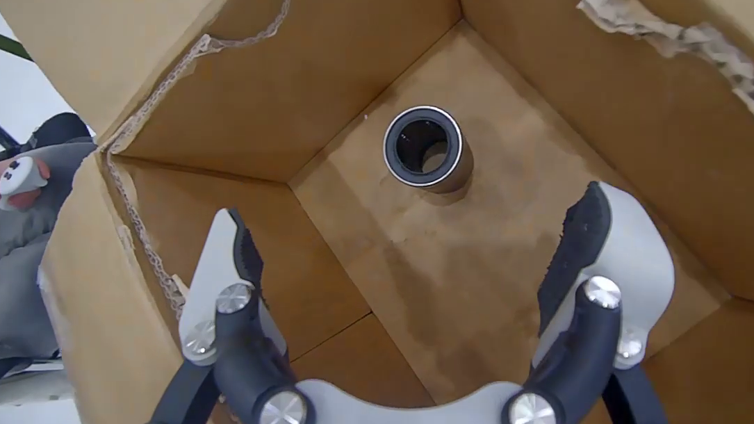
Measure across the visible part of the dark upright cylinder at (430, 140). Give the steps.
True size ≈ 5.1 cm
Opposite edges: (419, 188), (439, 108)
Size in the image = sqrt((439 - 419)^2 + (188 - 108)^2) = 82 px
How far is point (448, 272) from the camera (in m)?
0.26
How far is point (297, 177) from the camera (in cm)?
30.9
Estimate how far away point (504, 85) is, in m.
0.26
